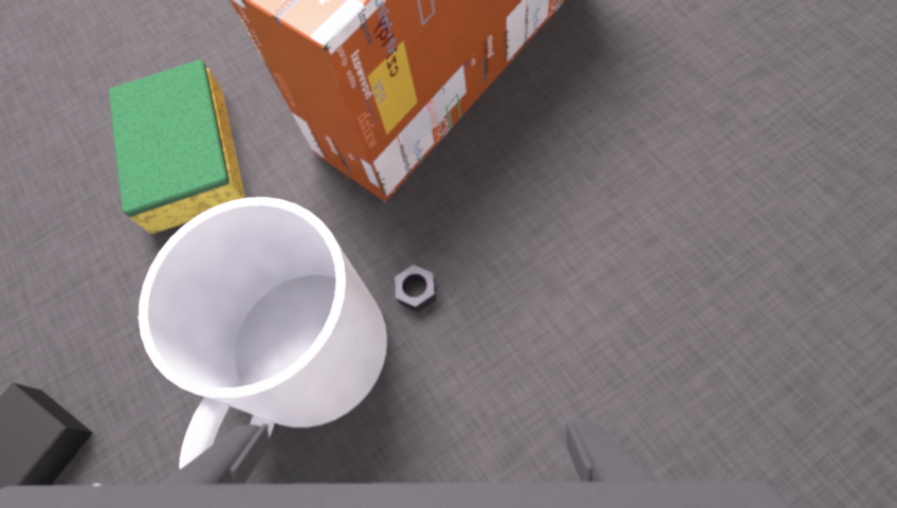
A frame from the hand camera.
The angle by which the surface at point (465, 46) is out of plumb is 0 deg.
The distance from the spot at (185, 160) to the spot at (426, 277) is 146 millimeters.
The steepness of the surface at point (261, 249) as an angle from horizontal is 90 deg.
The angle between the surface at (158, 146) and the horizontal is 0 deg.
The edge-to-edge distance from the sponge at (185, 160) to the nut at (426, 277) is 103 millimeters.
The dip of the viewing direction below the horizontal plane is 66 deg.
